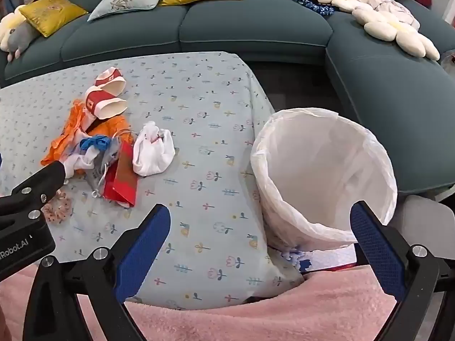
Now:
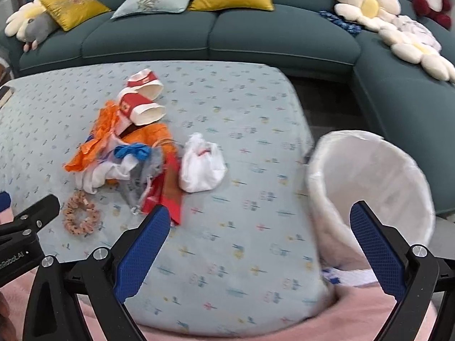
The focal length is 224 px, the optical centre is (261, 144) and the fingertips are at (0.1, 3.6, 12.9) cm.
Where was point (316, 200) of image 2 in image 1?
[259, 178]
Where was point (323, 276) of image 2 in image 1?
[281, 257]
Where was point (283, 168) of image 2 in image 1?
[231, 148]
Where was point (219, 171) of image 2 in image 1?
[168, 155]
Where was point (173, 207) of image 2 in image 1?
[127, 190]
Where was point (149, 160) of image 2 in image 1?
[108, 150]
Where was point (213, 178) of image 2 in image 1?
[163, 162]
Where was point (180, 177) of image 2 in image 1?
[132, 162]
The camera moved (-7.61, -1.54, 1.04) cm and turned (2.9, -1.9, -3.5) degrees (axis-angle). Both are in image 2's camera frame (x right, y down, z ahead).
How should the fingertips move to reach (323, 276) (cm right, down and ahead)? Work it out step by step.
Match in image 1: (281, 257)
Lens distortion: too large to triangulate
Depth by eye ≈ 27.3 cm
Right of the camera ≈ 8.9 cm
Down from the camera ≈ 19.1 cm
Offset = (right, down, depth) - fingertips = (8.9, 19.1, 27.3) - (0.1, 3.6, 12.9) = (8.8, 15.5, 14.4) cm
Between the fingers? no
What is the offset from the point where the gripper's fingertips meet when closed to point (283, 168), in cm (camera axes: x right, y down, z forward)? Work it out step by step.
Match in image 1: (231, 148)
Lens distortion: small
Corrected for the turn = (231, 148) rotated by (-2.9, 1.9, 3.5) degrees = (238, 158)
Disparity in x = 238 - 283 = -45 px
Pixels from centre = 238 - 261 = -23 px
Depth = (focal length · move right - pixels from centre · move ahead) / disparity = (224 · (-7.61) - (-23) · 1.04) / (-45) = (-1704.64 - (-23.92)) / (-45) = -1680.72 / (-45) = 37.3 cm
Right of the camera = (x - centre x) · depth / focal length = (283 - 261) · 37.3 / 224 = 3.7 cm
Down from the camera = (y - centre y) · depth / focal length = (168 - 144) · 37.3 / 224 = 4.0 cm
Offset = (right, down, depth) - fingertips = (3.7, 4.0, 37.3) - (0.1, 3.6, 12.9) = (3.6, 0.4, 24.4) cm
Between the fingers? no
